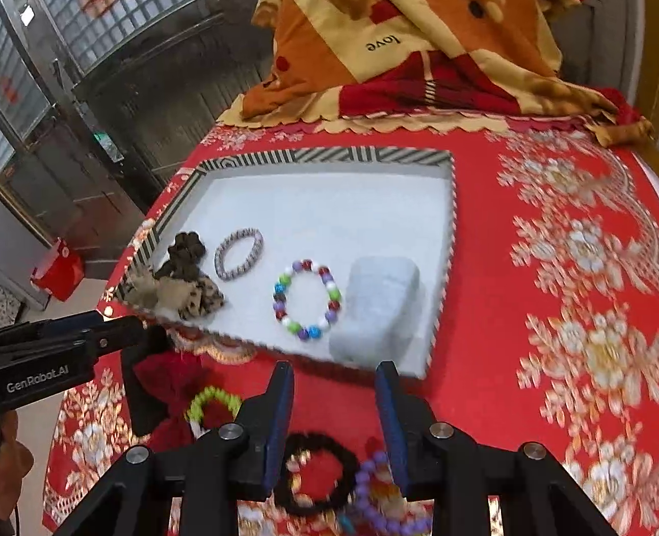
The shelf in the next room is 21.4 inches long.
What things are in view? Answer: A tray, bead bracelets, scrunchies, a pale blue-grey object, a floral tablecloth, a patterned blanket, a door and black gripper parts.
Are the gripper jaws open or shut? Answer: Open
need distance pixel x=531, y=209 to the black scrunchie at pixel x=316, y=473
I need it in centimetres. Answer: approximately 30.9 cm
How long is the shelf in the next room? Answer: The shelf in the next room is 21.4 inches long.
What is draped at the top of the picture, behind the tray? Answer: A patterned blanket
